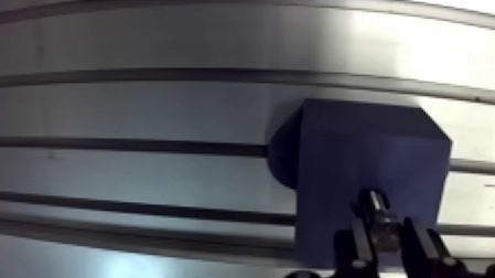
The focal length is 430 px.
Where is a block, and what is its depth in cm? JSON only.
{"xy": [342, 159], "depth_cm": 20.5}
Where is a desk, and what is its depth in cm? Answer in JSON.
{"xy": [122, 105], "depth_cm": 26.4}
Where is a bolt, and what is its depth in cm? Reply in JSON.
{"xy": [377, 216], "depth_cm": 18.5}
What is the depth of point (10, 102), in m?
0.262
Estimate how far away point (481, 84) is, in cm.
25.2
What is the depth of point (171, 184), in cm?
28.8
